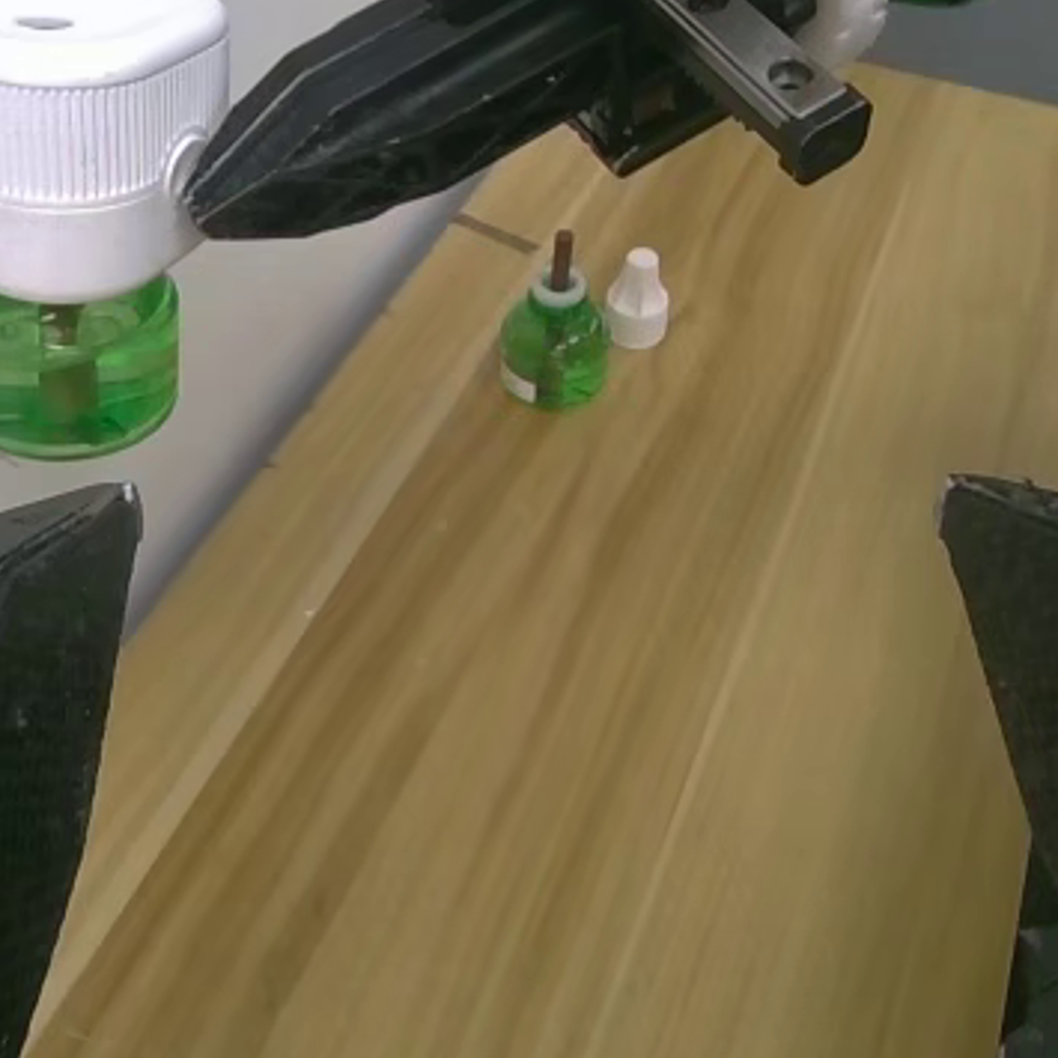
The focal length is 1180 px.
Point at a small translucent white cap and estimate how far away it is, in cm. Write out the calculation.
Location: (636, 299)
Opposite edges: (637, 248), (637, 347)
Apparent span = 347 - 248 = 99 px
Real span ≈ 4.0 cm
Distance from the camera = focal length × real span / apparent span = 1180 × 4.0 / 99 = 47.7 cm
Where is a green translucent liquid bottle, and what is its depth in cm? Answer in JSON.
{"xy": [52, 382], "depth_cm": 21.3}
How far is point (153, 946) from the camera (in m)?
0.34
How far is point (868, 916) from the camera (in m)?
0.34
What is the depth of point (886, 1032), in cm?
32.0
